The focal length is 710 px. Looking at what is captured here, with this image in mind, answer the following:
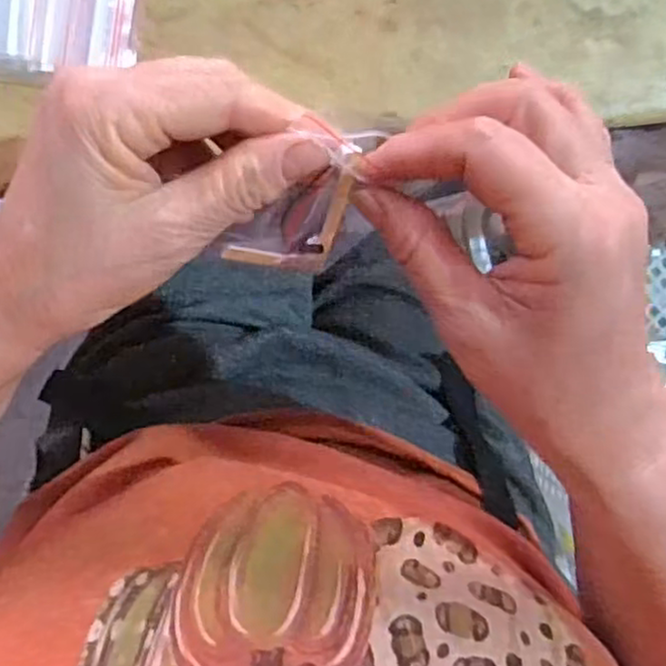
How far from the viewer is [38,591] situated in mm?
260

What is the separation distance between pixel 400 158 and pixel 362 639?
16.8cm

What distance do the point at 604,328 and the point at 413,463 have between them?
0.661 feet

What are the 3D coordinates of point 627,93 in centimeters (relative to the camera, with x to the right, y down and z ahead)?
(13.1, -10.9, 32.7)

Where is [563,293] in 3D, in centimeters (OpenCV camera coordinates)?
(6.3, -1.2, 20.6)

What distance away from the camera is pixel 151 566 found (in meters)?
0.271

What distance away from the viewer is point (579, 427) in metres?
0.226

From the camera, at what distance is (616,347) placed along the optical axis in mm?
214

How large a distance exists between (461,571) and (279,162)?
188 millimetres

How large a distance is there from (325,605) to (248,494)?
0.058m

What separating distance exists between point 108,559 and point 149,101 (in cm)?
17.5

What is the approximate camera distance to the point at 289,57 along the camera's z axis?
0.302 m

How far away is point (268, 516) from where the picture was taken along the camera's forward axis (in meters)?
0.300

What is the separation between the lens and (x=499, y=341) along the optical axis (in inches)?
8.69

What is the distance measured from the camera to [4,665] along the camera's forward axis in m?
0.234

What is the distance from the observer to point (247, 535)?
0.960 feet

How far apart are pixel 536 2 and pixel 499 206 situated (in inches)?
6.35

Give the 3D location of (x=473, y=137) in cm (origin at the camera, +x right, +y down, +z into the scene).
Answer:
(4.0, -5.7, 20.8)
